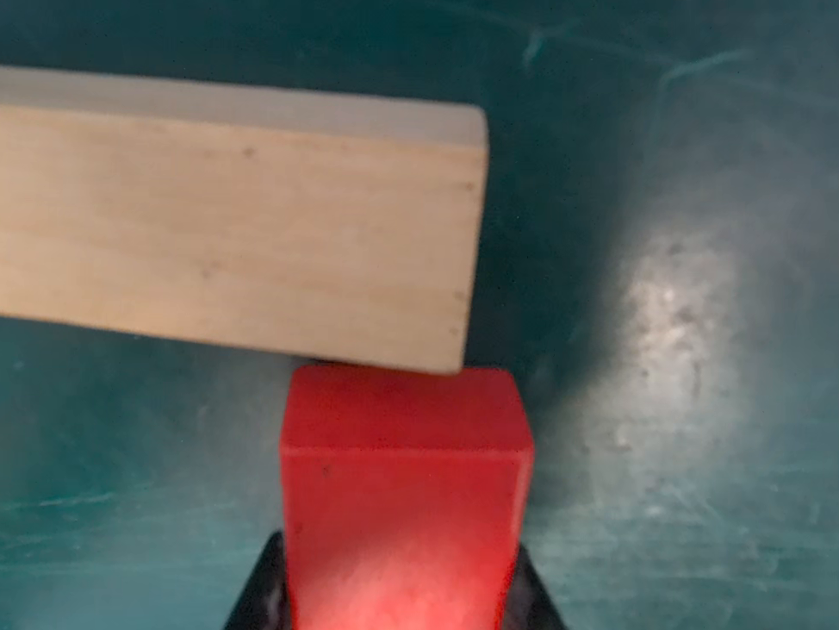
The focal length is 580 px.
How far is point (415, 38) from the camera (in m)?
0.064
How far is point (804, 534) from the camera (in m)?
0.084
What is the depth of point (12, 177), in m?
0.060
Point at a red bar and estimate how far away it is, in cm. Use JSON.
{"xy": [407, 452], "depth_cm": 6.5}
